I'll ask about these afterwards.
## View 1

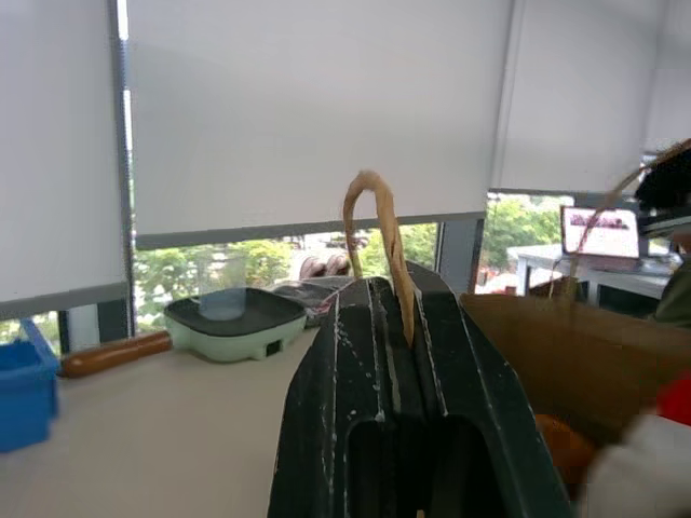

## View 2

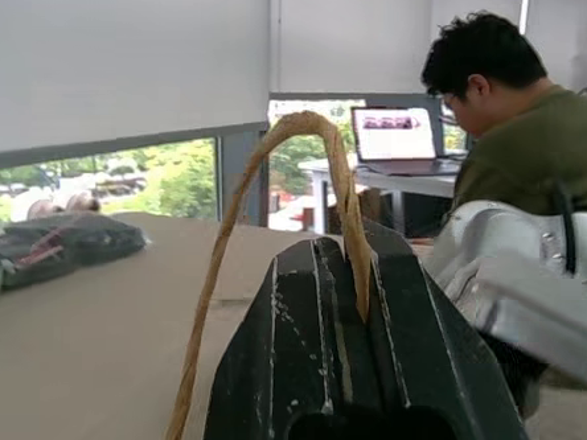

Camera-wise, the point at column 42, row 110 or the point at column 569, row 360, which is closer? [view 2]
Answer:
The point at column 569, row 360.
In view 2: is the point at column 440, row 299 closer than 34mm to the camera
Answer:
No.
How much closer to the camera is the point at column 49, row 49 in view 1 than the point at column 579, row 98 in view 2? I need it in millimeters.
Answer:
347mm.
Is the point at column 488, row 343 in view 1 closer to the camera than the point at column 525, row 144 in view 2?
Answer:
Yes.
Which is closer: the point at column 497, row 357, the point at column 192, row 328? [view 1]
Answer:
The point at column 497, row 357.
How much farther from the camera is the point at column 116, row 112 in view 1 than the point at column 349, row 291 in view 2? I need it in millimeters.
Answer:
601mm.
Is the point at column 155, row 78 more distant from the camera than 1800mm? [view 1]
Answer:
No.
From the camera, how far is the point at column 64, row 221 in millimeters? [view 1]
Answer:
Roughly 641mm.
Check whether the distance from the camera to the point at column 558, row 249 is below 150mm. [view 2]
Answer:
No.
